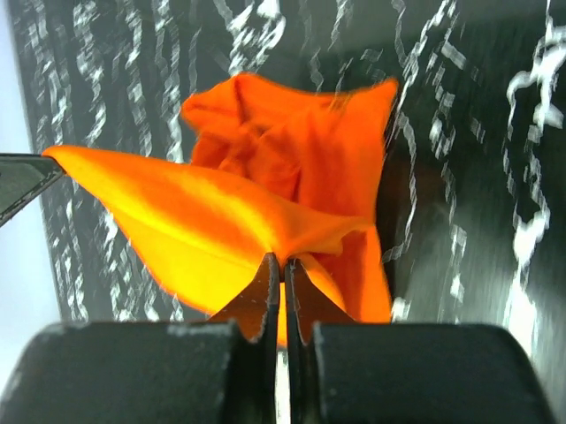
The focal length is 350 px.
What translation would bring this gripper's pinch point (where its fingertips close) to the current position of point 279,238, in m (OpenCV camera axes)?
(-0.001, -0.010, -0.001)

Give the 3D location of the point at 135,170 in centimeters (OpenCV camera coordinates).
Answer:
(-8.8, -2.7, 20.1)

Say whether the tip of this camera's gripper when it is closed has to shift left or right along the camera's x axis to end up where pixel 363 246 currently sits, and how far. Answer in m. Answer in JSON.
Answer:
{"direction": "right", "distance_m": 0.055}

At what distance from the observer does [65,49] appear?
0.46m

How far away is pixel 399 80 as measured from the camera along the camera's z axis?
22.6 cm

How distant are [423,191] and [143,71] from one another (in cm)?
32.0

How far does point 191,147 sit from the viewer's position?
1.166 feet

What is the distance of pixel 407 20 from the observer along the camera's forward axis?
216 millimetres

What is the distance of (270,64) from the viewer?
0.28m

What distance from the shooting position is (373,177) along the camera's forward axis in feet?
0.79

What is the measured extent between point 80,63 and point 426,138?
450mm

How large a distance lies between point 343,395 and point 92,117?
1.713 feet

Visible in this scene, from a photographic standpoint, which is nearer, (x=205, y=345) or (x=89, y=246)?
(x=205, y=345)

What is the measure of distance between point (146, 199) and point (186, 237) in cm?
3.3

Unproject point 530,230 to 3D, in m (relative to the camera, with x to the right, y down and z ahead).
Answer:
(0.142, 0.008, 0.200)

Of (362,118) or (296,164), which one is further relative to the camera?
(296,164)

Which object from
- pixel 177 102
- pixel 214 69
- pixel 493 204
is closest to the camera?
pixel 493 204

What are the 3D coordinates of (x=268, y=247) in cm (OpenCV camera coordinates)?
(-0.8, 1.4, 14.8)

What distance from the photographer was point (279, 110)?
0.897 feet

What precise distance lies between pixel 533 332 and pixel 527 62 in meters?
0.16

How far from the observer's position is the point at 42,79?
1.700ft

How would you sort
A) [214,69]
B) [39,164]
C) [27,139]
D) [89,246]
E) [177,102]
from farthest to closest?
[27,139], [89,246], [177,102], [214,69], [39,164]

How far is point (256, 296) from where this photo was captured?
0.10 m

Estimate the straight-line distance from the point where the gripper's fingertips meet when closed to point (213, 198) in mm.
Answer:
53

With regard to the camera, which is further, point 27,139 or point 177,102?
point 27,139

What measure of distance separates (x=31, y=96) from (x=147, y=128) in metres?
0.31

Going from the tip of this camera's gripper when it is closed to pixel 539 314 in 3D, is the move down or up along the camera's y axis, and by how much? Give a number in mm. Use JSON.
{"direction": "down", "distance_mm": 40}
